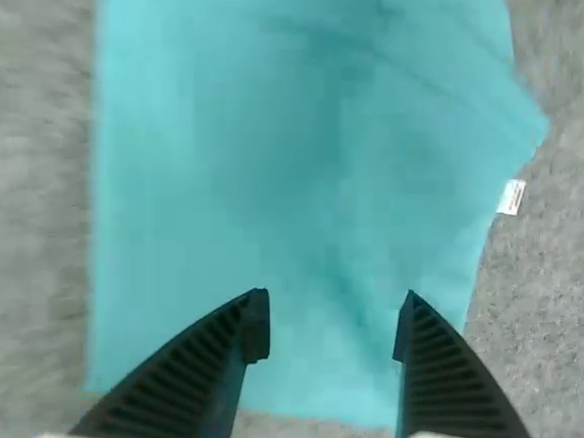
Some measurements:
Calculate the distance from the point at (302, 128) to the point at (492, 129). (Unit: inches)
~3.0 inches
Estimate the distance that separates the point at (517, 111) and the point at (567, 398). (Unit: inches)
Best guess: 5.3 inches.
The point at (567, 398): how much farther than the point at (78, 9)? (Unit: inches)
Roughly 1.9 inches farther from the camera.
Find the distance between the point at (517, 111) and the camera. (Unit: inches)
It's about 7.1 inches away.
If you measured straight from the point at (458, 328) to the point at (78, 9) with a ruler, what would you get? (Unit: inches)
About 7.4 inches apart.
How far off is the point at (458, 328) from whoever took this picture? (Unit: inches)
Estimated at 7.6 inches.
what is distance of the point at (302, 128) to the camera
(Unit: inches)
Roughly 6.8 inches.
